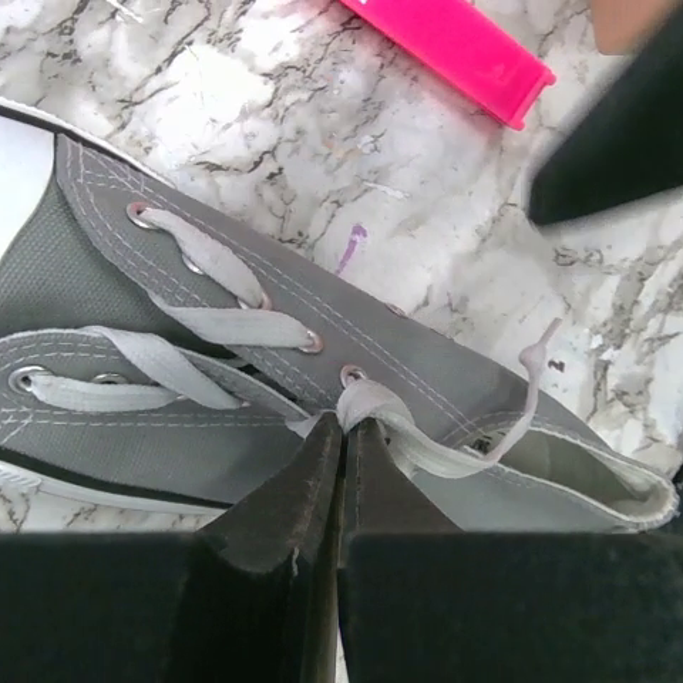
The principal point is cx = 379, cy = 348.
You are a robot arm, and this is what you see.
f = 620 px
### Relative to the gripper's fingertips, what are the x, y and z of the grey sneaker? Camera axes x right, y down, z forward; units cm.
(-6.4, -2.4, -1.1)

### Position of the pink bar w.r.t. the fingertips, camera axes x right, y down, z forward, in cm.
(3.0, -13.4, 7.2)

